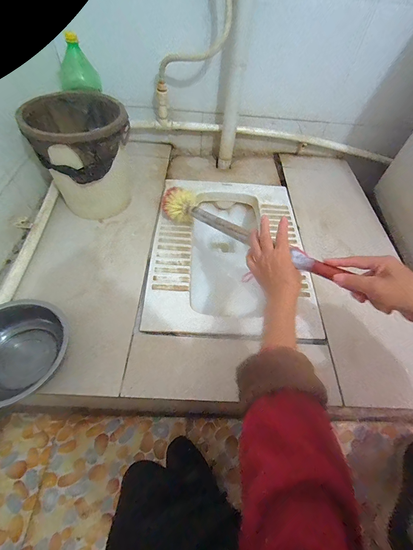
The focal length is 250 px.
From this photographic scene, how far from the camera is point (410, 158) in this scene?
0.713m

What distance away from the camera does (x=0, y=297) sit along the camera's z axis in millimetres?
520

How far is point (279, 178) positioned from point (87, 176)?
25.03 inches

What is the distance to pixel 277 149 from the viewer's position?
3.249 ft

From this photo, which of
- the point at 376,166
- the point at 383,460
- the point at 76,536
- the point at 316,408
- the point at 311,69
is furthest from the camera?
the point at 376,166

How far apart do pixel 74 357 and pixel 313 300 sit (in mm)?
527

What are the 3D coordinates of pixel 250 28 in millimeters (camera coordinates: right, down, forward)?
(120, -680, 694)

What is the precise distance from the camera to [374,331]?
572mm

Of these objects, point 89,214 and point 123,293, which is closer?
point 123,293

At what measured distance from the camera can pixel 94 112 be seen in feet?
2.149

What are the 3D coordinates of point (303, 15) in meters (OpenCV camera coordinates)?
(0.281, -0.748, 0.725)

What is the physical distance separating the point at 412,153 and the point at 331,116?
1.100 feet

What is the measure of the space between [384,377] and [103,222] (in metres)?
0.769

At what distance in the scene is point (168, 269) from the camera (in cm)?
62.7

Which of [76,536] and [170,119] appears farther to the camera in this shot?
[170,119]

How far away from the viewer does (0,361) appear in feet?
1.528

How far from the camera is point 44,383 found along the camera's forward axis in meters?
0.445

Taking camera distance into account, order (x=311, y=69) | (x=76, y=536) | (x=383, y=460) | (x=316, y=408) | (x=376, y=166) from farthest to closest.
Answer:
1. (x=376, y=166)
2. (x=311, y=69)
3. (x=383, y=460)
4. (x=76, y=536)
5. (x=316, y=408)

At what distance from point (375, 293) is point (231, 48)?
802mm

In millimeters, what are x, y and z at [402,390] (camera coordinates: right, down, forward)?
(391, 230, 501)

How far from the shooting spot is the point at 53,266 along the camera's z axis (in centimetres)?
62.1

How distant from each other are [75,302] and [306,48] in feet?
3.316
